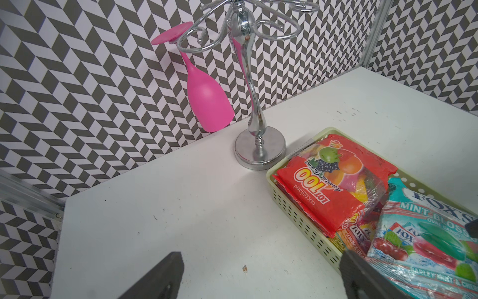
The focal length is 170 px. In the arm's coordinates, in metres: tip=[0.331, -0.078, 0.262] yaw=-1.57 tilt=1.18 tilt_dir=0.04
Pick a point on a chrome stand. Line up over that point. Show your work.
Chrome stand: pixel (260, 147)
Going straight down, the gripper lands at: (267, 295)
Offset right in the image ≈ 0.000 m
Offset up in the image ≈ 0.301 m
Image right, in the arm's axes = (cos(yaw), sin(yaw)) = (cos(-1.57), sin(-1.57)) = (0.001, -1.000)
Image up, in the arm's axes = (-sin(yaw), cos(yaw)) = (1.000, 0.001)
Move = offset right × image right + offset up × image up = 0.000 × (0.001, -1.000) + 0.301 × (1.000, 0.001) = (0.301, 0.000) m
New position = tip + move = (0.331, -0.078) + (0.301, 0.000) = (0.632, -0.078) m
Length of the move = √(0.301² + 0.000²) = 0.301 m
Lined up already (within 0.02 m)? 0.301 ≥ 0.02, so no
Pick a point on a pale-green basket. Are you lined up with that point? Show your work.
Pale-green basket: pixel (297, 207)
Going straight down, the gripper lands at: (267, 295)
Offset right in the image ≈ 0.061 m
Offset up in the image ≈ 0.108 m
Image right, in the arm's axes = (cos(yaw), sin(yaw)) = (cos(-1.57), sin(-1.57)) = (0.001, -1.000)
Image up, in the arm's axes = (-sin(yaw), cos(yaw)) = (1.000, 0.001)
Move = offset right × image right + offset up × image up = 0.061 × (0.001, -1.000) + 0.108 × (1.000, 0.001) = (0.108, -0.061) m
New position = tip + move = (0.331, -0.078) + (0.108, -0.061) = (0.439, -0.139) m
Length of the move = √(0.108² + (-0.061)²) = 0.124 m
Lined up (within 0.02 m)? 0.124 ≥ 0.02, so no
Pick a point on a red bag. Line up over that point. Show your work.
Red bag: pixel (336, 186)
Going straight down, the gripper lands at: (267, 295)
Offset right in the image ≈ 0.123 m
Offset up in the image ≈ 0.125 m
Image right, in the arm's axes = (cos(yaw), sin(yaw)) = (cos(-1.57), sin(-1.57)) = (0.001, -1.000)
Image up, in the arm's axes = (-sin(yaw), cos(yaw)) = (1.000, 0.001)
Move = offset right × image right + offset up × image up = 0.123 × (0.001, -1.000) + 0.125 × (1.000, 0.001) = (0.125, -0.123) m
New position = tip + move = (0.331, -0.078) + (0.125, -0.123) = (0.456, -0.201) m
Length of the move = √(0.125² + (-0.123)²) = 0.175 m
Lined up already (within 0.02 m)? 0.175 ≥ 0.02, so no
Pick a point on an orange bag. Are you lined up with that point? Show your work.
Orange bag: pixel (358, 233)
Going straight down, the gripper lands at: (267, 295)
Offset right in the image ≈ 0.145 m
Offset up in the image ≈ 0.065 m
Image right, in the arm's axes = (cos(yaw), sin(yaw)) = (cos(-1.57), sin(-1.57)) = (0.001, -1.000)
Image up, in the arm's axes = (-sin(yaw), cos(yaw)) = (1.000, 0.001)
Move = offset right × image right + offset up × image up = 0.145 × (0.001, -1.000) + 0.065 × (1.000, 0.001) = (0.065, -0.145) m
New position = tip + move = (0.331, -0.078) + (0.065, -0.145) = (0.396, -0.223) m
Length of the move = √(0.065² + (-0.145)²) = 0.159 m
Lined up (within 0.02 m)? 0.159 ≥ 0.02, so no
